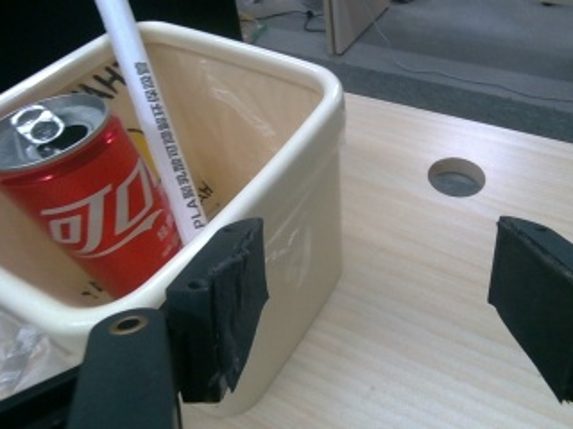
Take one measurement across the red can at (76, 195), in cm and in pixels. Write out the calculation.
Actual span ~ 5.2 cm
Opposite edges: (42, 226), (133, 145)
Span in pixels = sqrt((133 - 42)**2 + (226 - 145)**2) = 122 px
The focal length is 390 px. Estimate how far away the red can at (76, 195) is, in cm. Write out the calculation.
Distance from the camera = focal length * actual span / span in pixels = 390 * 5.2 / 122 = 16.6 cm
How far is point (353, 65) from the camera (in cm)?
163.9
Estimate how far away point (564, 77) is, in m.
1.507
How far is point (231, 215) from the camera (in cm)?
12.9
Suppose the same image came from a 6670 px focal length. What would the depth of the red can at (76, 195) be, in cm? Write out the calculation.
Distance from the camera = focal length * actual span / span in pixels = 6670 * 5.2 / 122 = 284.3 cm
